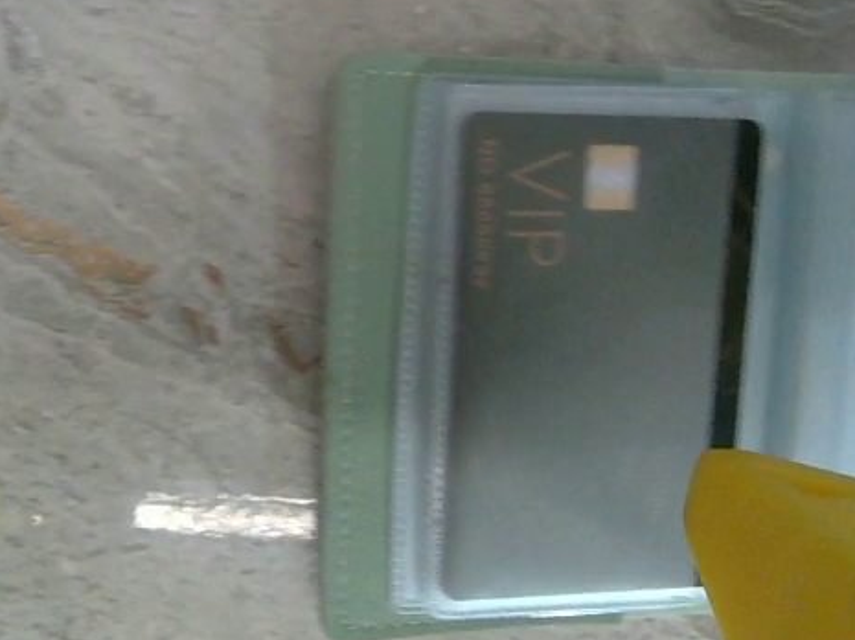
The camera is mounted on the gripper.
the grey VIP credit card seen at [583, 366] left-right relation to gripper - Right
